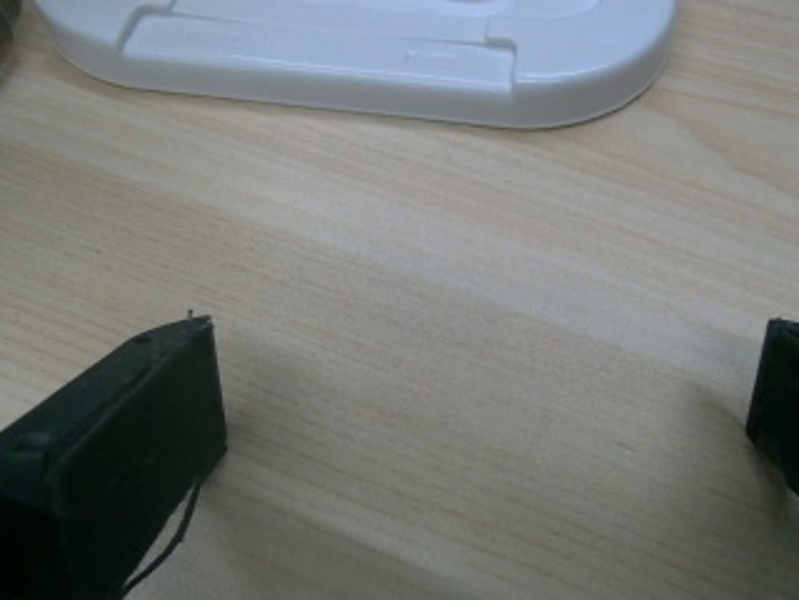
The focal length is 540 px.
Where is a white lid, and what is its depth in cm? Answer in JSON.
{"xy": [505, 63], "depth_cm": 12.5}
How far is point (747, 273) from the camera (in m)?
0.112
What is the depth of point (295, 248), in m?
0.116
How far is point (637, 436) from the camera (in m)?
0.097
